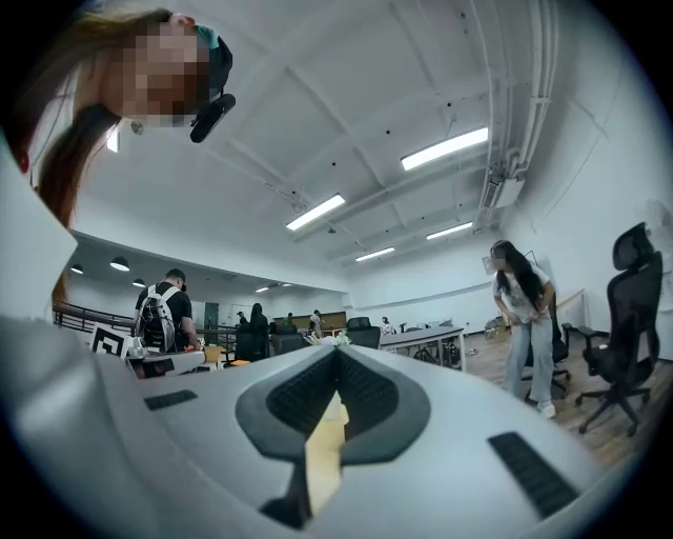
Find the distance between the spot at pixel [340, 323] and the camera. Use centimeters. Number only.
574
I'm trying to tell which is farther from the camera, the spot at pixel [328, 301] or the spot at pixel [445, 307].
spot at pixel [328, 301]
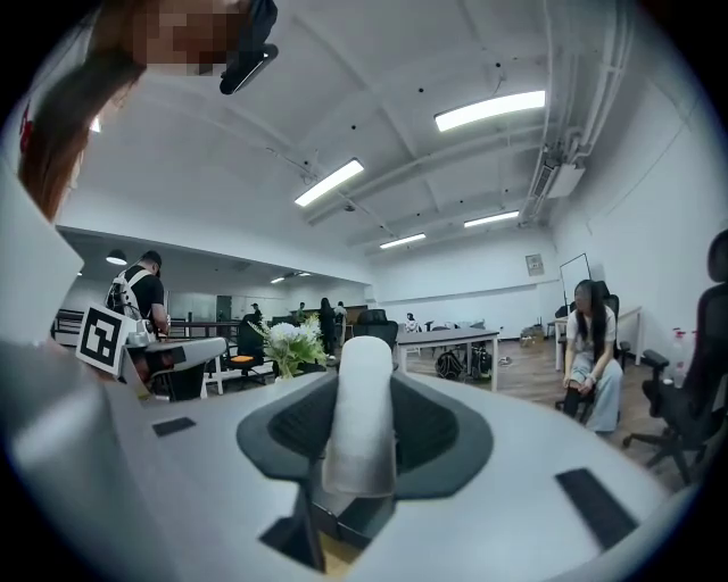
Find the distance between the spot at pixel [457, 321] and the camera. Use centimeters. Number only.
451
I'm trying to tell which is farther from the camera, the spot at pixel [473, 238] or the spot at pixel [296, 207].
spot at pixel [473, 238]
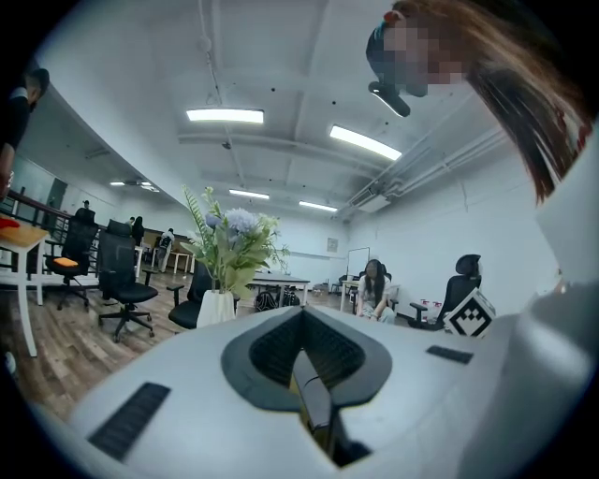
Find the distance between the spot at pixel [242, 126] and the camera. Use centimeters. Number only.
239
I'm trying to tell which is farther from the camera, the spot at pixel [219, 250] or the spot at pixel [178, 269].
spot at pixel [178, 269]
